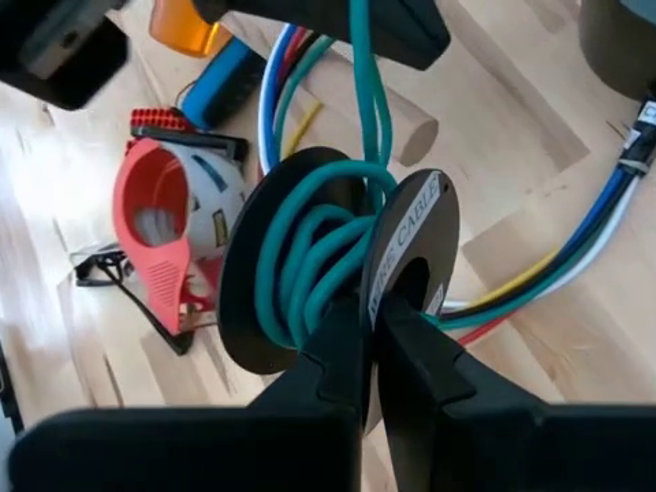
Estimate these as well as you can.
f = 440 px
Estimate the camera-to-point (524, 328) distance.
That's 9.9 in.
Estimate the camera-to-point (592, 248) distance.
That's 9.1 in.
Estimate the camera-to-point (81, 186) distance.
That's 16.8 in.
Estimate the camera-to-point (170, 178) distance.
That's 13.1 in.
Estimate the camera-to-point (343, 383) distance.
That's 2.5 in.
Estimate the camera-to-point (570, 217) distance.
That's 9.7 in.
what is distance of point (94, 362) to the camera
I'd estimate 15.7 in.
